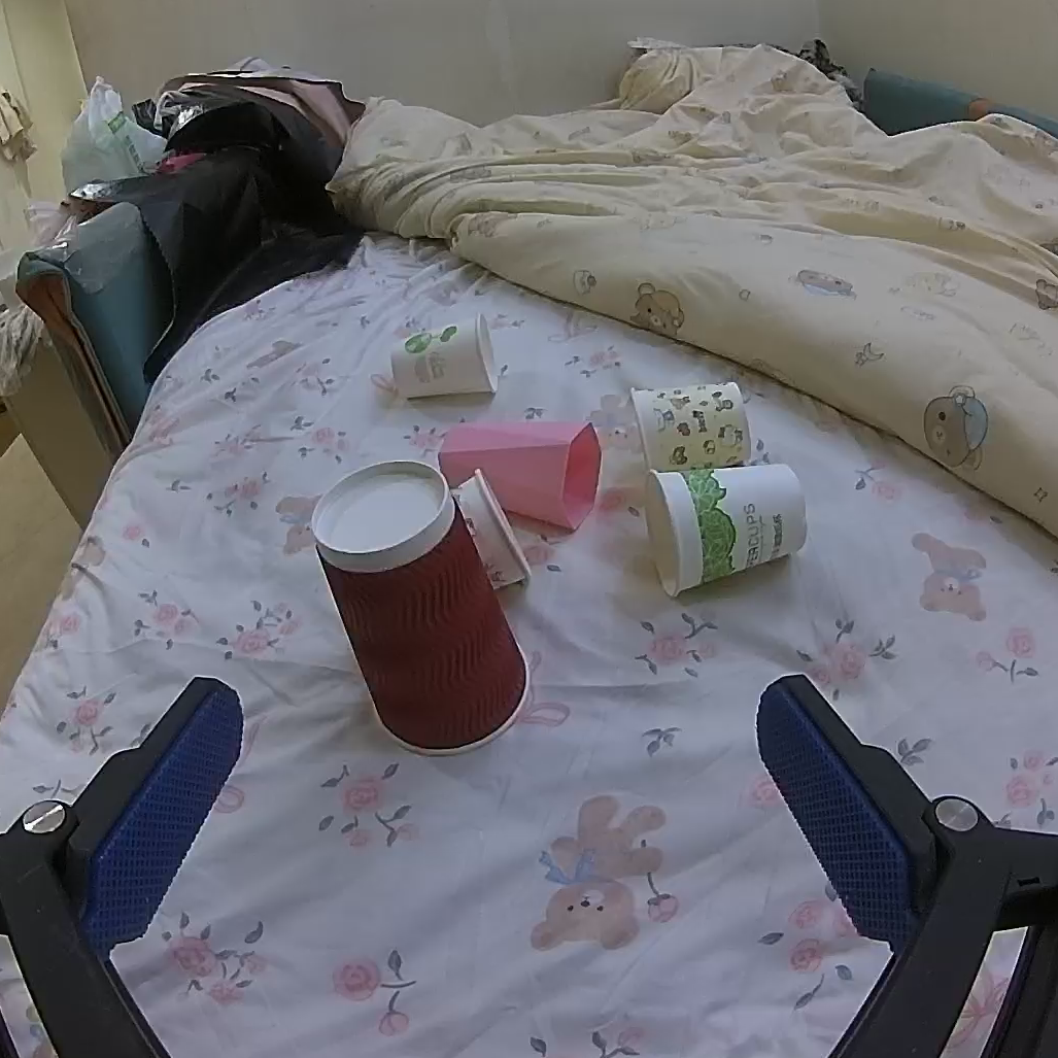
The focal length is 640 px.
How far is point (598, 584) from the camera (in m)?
0.360
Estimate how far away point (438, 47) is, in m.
1.283
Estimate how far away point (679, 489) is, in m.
0.319
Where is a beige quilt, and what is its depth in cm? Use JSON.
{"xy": [956, 284], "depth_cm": 44.2}
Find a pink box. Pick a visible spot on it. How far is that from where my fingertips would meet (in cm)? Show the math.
Where the fingertips would meet: at (504, 676), depth ≈ 12.9 cm
Pink box: at (538, 466), depth ≈ 37.9 cm
Ahead = object depth − fingertip depth = 37.9 − 12.9 = 25.0 cm
Right of the fingertips ≈ 2.2 cm
Down from the fingertips ≈ -5.8 cm
Distance = √(ahead² + right² + down²) = √(25.0² + 2.2² + (-5.8)²) = 25.8 cm
